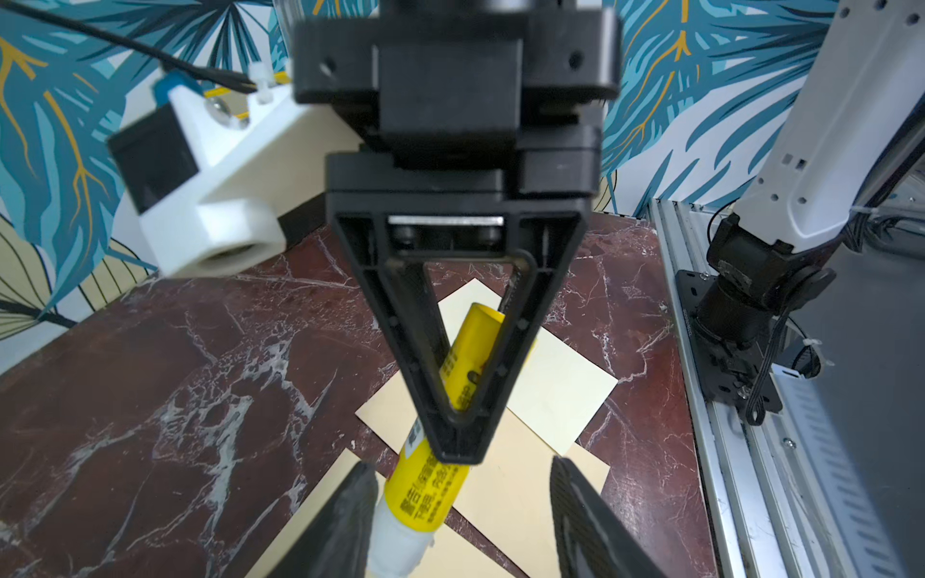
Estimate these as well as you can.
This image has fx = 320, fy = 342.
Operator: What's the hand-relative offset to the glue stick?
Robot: Left 0.5 inches, down 0.5 inches, forward 0.2 inches.
